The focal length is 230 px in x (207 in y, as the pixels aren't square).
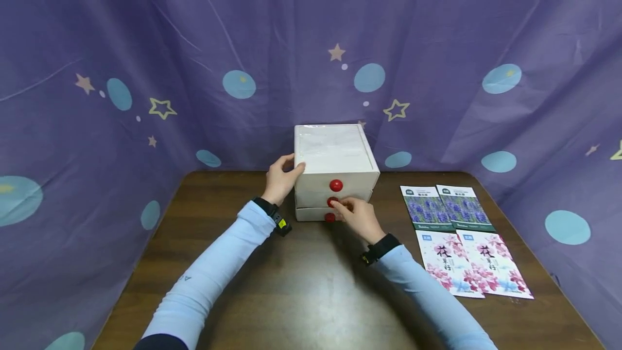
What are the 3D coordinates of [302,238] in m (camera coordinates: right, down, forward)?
(-0.011, 0.188, 0.609)

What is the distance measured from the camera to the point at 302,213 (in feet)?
1.998

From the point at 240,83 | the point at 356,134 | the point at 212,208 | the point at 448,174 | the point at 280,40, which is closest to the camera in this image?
the point at 280,40

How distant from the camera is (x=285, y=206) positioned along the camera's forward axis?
68.0cm

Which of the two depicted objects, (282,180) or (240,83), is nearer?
(282,180)

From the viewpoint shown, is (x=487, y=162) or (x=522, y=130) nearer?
(x=522, y=130)

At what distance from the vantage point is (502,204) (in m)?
0.725

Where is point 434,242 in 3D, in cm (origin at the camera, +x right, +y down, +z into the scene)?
(34.0, 19.8, 60.4)

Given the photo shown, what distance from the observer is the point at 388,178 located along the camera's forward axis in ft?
2.563

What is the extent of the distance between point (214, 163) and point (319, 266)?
494mm

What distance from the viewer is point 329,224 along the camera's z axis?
0.627m

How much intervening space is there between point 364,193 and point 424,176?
358mm

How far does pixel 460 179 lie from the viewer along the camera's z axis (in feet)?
2.514

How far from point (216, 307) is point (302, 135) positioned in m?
0.480

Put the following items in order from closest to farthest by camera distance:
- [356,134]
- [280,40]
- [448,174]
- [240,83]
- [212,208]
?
[280,40]
[240,83]
[356,134]
[212,208]
[448,174]

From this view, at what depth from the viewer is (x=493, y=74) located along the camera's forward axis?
1.753ft

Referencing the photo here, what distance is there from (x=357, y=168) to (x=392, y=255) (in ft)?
0.665

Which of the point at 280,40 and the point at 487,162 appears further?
the point at 487,162

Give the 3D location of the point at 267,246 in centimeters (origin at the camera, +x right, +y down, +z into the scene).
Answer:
(-10.1, 20.5, 58.9)

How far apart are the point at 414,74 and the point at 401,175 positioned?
1.250 feet

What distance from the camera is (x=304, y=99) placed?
22.26 inches

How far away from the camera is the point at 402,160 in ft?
2.410

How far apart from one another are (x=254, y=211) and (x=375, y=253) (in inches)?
9.86
